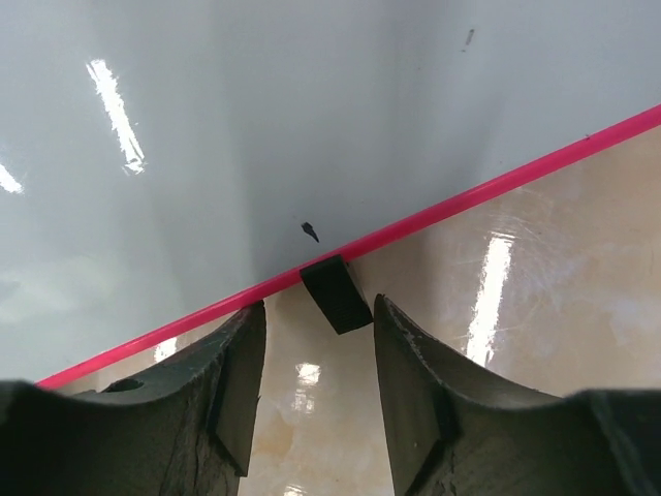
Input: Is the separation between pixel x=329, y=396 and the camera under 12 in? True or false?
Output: True
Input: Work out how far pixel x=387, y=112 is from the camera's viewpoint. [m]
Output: Depth: 0.140 m.
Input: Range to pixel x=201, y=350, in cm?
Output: The camera is 9.6 cm from pixel x=201, y=350.
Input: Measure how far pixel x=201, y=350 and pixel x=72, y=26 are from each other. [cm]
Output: Looks like 14.1 cm.
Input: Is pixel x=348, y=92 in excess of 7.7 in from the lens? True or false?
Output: False
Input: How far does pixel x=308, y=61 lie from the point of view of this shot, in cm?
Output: It's 14.2 cm away.
